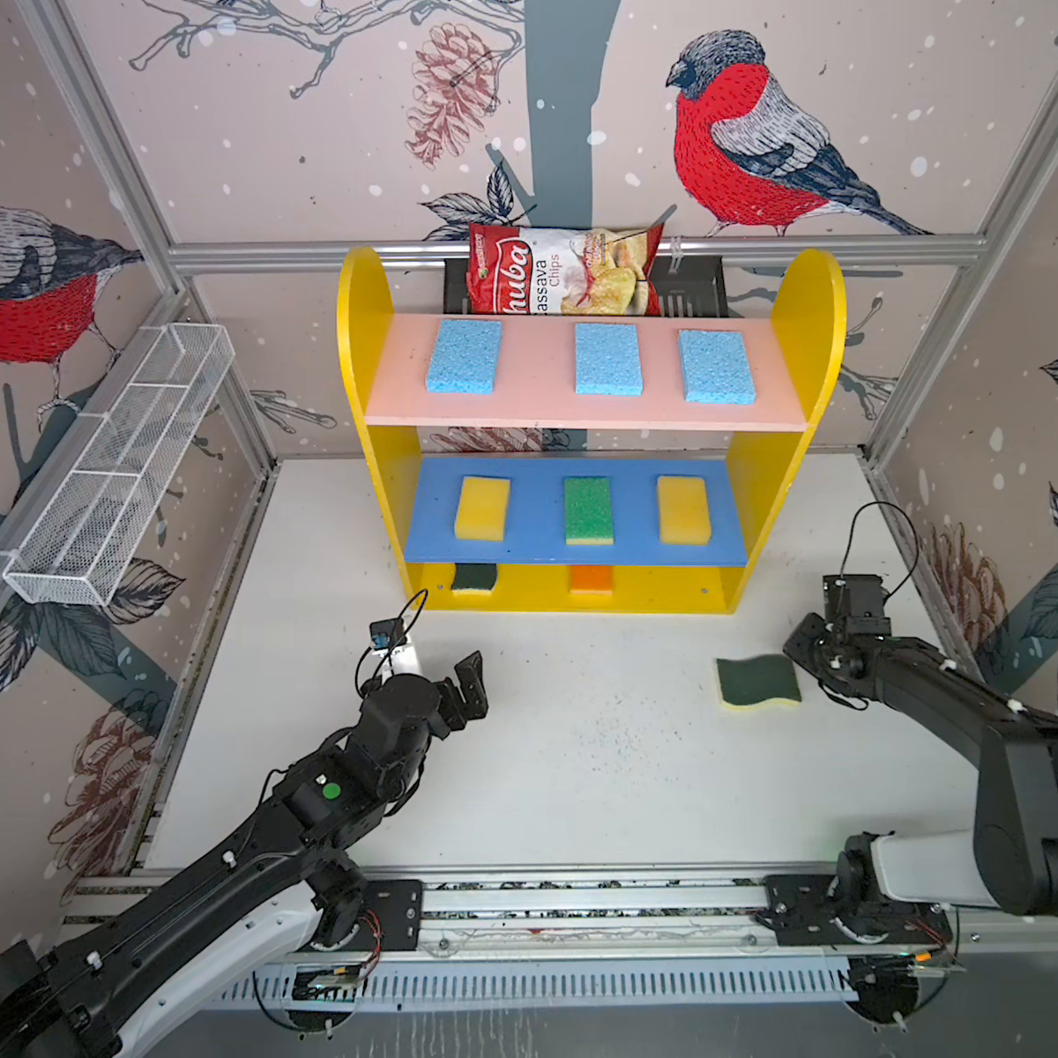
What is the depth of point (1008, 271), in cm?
93.0
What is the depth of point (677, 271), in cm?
94.7
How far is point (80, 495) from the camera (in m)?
0.738
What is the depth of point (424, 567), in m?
1.058
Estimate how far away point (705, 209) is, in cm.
93.5
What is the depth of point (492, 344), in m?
0.768
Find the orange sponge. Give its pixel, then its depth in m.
(585, 579), 1.025 m
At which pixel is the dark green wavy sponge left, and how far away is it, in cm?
(467, 575), 102.7 cm
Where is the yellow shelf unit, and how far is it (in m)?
(571, 472), 0.999 m
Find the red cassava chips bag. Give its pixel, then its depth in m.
(511, 270), 0.881 m
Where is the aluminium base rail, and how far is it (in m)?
(562, 945), 0.732 m
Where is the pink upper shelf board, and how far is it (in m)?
(536, 387), 0.740 m
